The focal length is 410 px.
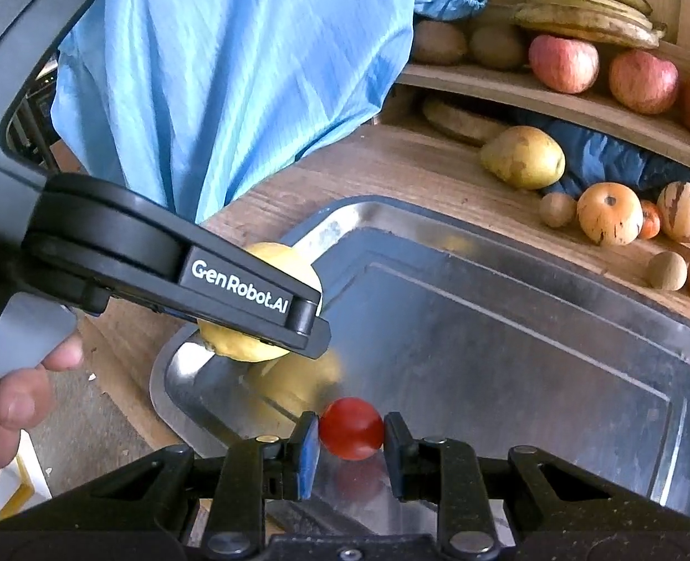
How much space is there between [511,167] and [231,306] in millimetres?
254

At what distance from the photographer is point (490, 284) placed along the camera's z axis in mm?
234

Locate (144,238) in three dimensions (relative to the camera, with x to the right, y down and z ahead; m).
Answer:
(-0.045, -0.010, 0.085)

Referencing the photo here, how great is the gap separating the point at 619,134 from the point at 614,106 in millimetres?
43

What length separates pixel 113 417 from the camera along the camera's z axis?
1030 mm

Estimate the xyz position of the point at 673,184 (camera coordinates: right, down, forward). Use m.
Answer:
(0.241, -0.079, 0.231)

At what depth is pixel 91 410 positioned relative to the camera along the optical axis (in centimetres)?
105.6

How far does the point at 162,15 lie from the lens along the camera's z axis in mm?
252

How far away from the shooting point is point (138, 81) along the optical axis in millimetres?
290

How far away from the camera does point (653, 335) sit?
186 mm

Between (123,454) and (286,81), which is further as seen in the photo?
(123,454)

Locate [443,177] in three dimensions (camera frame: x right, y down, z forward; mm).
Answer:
(81, -88, 335)

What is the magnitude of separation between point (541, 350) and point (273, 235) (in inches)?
7.76

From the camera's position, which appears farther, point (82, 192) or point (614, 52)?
point (614, 52)

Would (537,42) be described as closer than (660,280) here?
No

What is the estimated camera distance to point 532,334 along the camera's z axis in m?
0.21

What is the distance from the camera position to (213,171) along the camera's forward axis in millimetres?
313

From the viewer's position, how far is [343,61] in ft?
1.11

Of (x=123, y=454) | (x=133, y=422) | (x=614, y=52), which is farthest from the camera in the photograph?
(x=123, y=454)

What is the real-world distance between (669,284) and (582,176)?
117 millimetres

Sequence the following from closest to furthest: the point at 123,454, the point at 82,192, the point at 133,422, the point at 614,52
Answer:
the point at 82,192 < the point at 133,422 < the point at 614,52 < the point at 123,454

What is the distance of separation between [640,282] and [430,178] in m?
0.18

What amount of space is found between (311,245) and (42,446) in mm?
1285
